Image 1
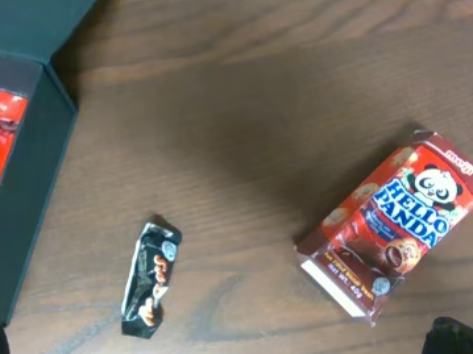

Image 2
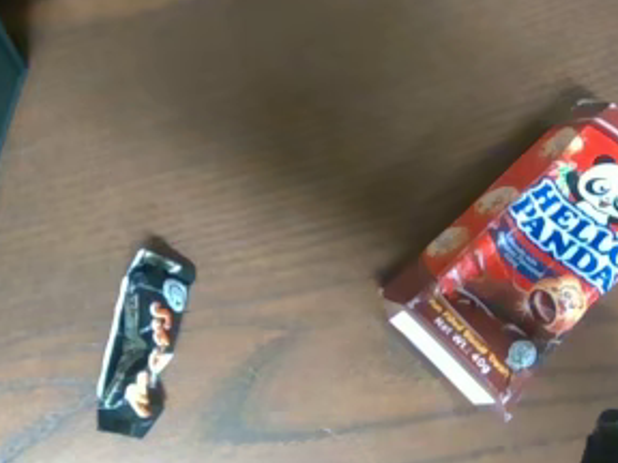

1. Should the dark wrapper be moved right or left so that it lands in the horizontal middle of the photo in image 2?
right
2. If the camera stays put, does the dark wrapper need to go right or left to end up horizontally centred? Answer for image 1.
right
